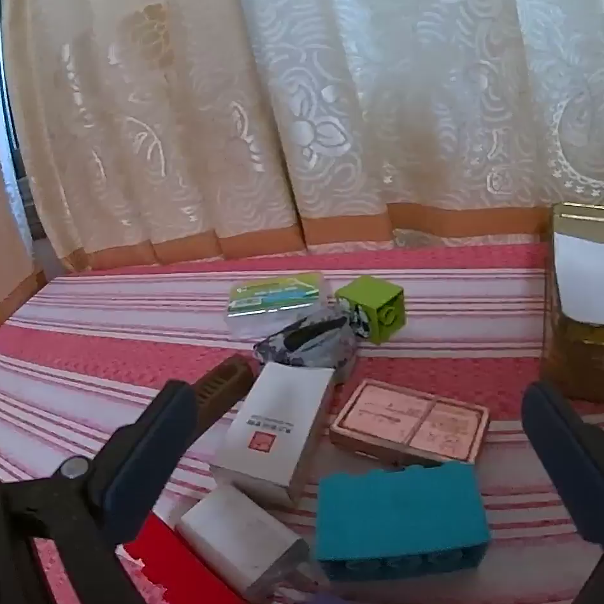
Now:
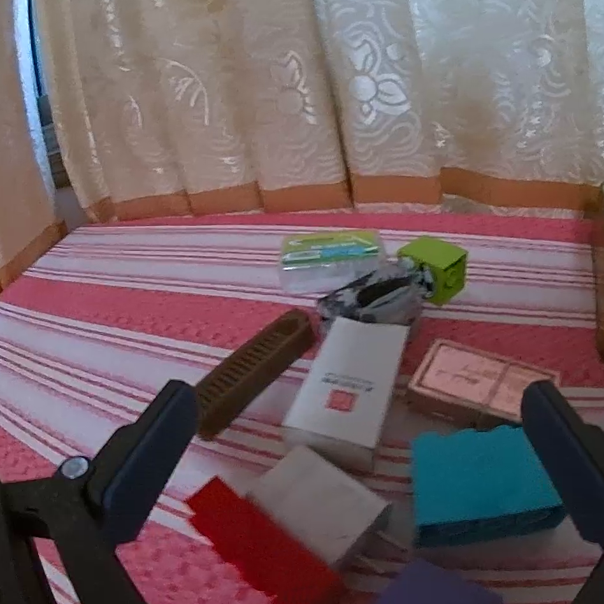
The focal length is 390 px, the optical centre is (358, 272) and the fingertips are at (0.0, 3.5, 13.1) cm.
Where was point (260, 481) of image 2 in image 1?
[187, 515]
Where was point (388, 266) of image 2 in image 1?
[326, 308]
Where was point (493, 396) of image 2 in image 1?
[414, 435]
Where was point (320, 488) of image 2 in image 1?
[238, 522]
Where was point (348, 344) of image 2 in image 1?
[274, 388]
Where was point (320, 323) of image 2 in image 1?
[258, 367]
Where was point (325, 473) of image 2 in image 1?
[244, 508]
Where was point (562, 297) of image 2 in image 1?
[510, 326]
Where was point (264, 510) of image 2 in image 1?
[189, 540]
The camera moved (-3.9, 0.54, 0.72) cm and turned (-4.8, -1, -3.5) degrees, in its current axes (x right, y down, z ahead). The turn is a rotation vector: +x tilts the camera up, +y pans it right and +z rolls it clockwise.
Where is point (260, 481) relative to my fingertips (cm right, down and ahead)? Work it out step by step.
In image 1: (187, 515)
Lens distortion: too large to triangulate
Depth by eye ≈ 13.8 cm
Right of the camera ≈ -4.0 cm
Down from the camera ≈ 8.5 cm
From the fingertips = (right, down, depth) - fingertips = (-4.0, 8.5, 13.8) - (0.0, 3.5, 13.1) = (-4.0, 5.0, 0.7) cm
Is that point where the fingertips would close? no
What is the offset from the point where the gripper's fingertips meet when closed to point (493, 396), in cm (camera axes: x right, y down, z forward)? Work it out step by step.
In image 1: (414, 435)
Lens distortion: too large to triangulate
Depth by eye ≈ 17.4 cm
Right of the camera ≈ 6.5 cm
Down from the camera ≈ 6.0 cm
From the fingertips = (right, down, depth) - fingertips = (6.5, 6.0, 17.4) - (0.0, 3.5, 13.1) = (6.5, 2.5, 4.3) cm
Is that point where the fingertips would close? no
